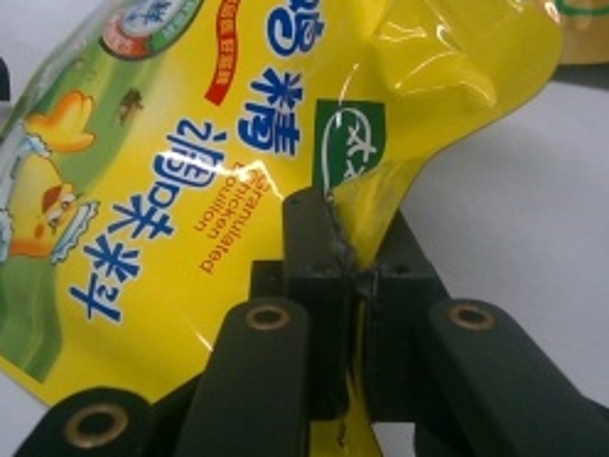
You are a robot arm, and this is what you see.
**Give me the direct distance from the spot at (x=480, y=357) to the spot at (x=349, y=151). (Unit: centimeters) Return JSON.**
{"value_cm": 5.4}

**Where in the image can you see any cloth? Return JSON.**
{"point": null}

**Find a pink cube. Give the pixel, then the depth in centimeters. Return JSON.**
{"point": null, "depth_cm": null}

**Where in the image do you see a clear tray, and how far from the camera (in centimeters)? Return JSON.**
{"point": null, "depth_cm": null}

**At which pixel can you see any pouch, and how far away, in centimeters? Return JSON.**
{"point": [175, 175], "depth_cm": 12.4}

**Depth of the spot at (x=438, y=308) from the viewer? (Unit: centimeters) Return JSON.**
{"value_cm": 7.3}

